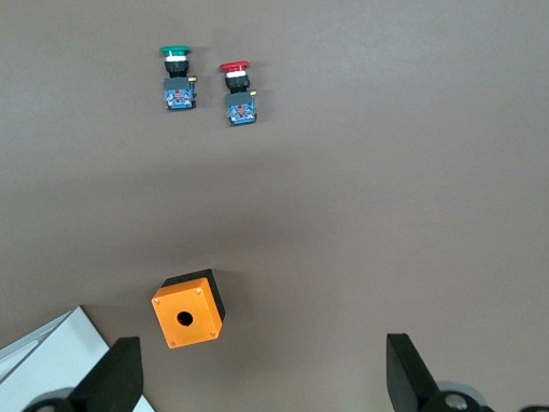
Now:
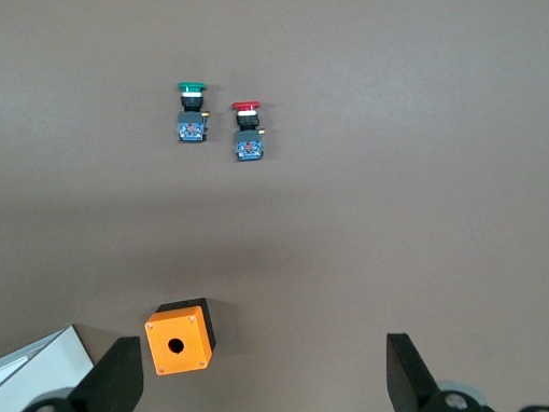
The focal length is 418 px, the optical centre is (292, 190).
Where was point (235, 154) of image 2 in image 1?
[227, 119]
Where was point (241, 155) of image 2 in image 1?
[234, 120]
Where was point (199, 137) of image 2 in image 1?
[188, 104]
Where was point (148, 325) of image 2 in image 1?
[154, 300]
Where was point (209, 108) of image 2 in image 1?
[196, 72]
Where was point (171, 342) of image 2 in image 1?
[180, 315]
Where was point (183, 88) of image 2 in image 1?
[166, 53]
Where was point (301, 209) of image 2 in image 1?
[301, 171]
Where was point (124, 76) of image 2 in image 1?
[102, 44]
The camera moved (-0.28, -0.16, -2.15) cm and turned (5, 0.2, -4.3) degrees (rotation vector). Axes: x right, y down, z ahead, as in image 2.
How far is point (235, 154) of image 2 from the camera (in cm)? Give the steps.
In image 1: (227, 119)
Lens distortion: small
With the camera's turn undone = (227, 119) rotated by (-5, -0.2, 4.3) degrees = (230, 151)
Disparity in x = 230 − 235 = -5 px, too small to triangulate
Depth ≈ 59.3 cm
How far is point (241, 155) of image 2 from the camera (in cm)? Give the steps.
In image 1: (234, 120)
Lens distortion: small
With the camera's turn undone = (234, 120) rotated by (-5, -0.2, 4.3) degrees = (237, 153)
Disparity in x = 237 − 241 = -4 px, too small to triangulate
Depth ≈ 56.6 cm
